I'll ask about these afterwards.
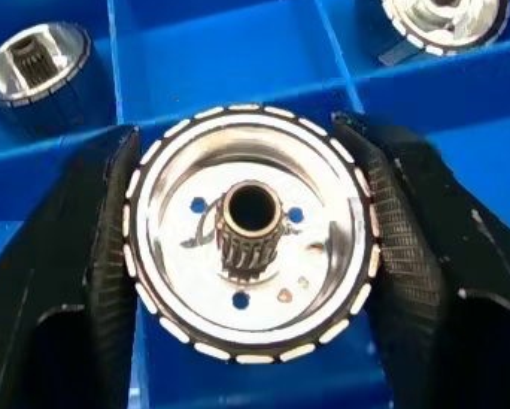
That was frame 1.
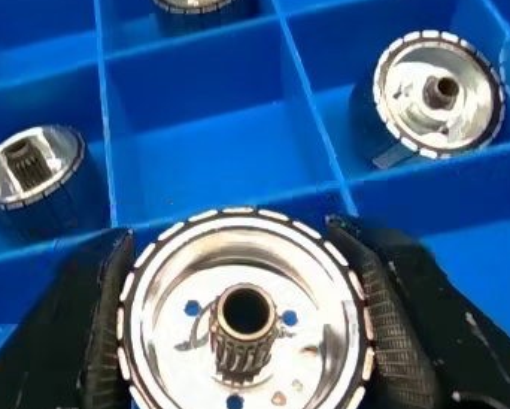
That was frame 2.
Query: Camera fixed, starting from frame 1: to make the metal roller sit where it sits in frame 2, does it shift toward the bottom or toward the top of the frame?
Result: toward the bottom
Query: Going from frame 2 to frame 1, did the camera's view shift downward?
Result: yes
